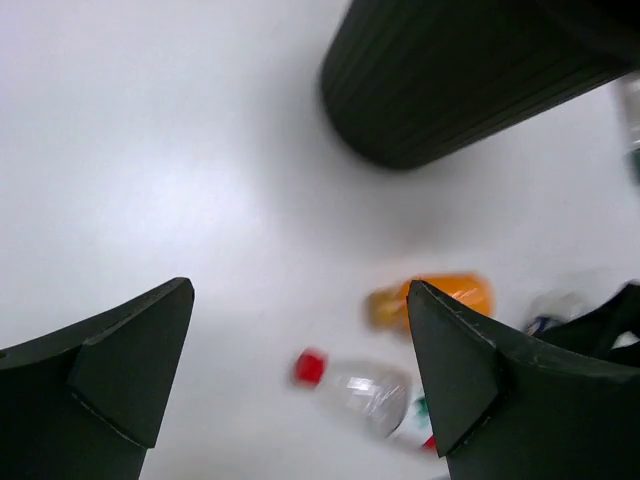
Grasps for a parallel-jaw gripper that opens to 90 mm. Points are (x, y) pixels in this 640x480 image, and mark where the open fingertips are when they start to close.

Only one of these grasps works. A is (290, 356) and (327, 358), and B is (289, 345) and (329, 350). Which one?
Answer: A

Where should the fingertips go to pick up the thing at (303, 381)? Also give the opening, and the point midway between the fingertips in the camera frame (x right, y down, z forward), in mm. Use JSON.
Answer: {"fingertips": [[285, 364], [329, 371]], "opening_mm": 48, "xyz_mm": [-5, 126, 400]}

